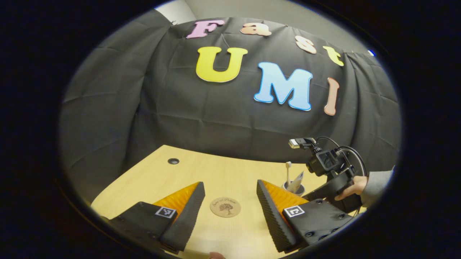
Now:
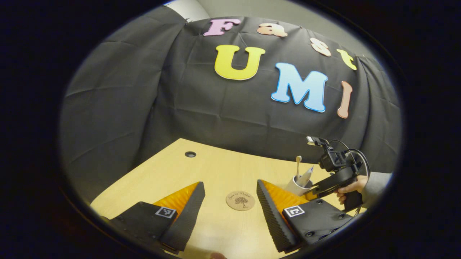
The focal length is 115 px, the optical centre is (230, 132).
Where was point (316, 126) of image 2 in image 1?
[302, 125]
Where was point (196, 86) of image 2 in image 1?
[177, 90]
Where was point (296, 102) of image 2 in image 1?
[281, 101]
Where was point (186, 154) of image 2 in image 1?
[169, 161]
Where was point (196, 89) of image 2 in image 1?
[177, 93]
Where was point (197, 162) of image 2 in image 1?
[181, 168]
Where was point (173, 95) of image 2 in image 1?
[156, 100]
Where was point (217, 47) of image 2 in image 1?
[199, 49]
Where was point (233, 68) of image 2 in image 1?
[215, 70]
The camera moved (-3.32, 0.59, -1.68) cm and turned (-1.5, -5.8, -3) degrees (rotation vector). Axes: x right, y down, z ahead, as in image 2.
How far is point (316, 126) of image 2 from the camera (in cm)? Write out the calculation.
Match in image 1: (302, 125)
Lens distortion: too large to triangulate
Depth by eye ≈ 67.8 cm
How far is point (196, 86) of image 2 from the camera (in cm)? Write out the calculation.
Match in image 1: (177, 90)
Lens distortion: too large to triangulate
Depth by eye ≈ 72.2 cm
